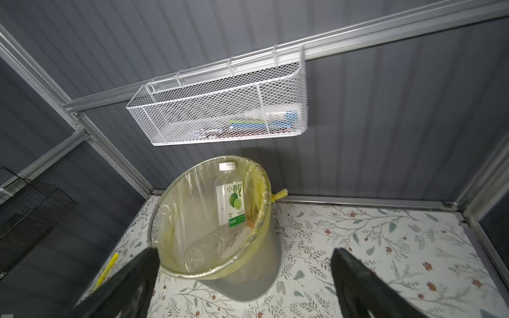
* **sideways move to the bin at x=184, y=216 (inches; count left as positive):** 6.1
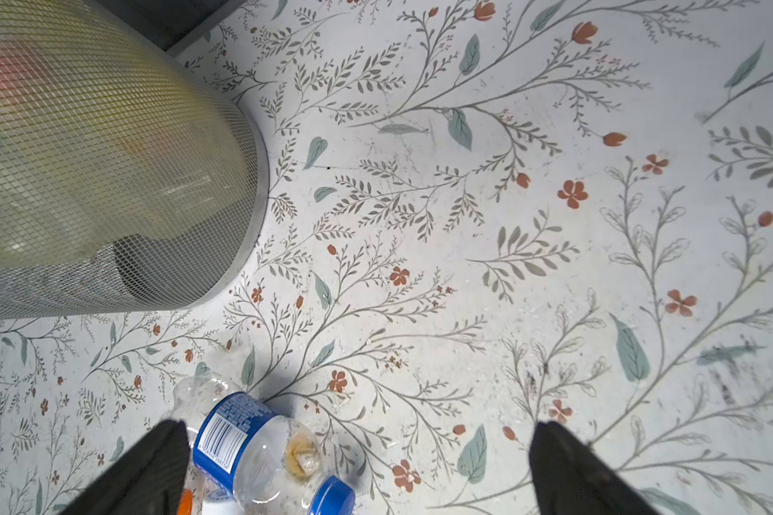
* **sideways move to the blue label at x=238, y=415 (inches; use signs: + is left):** 3.6
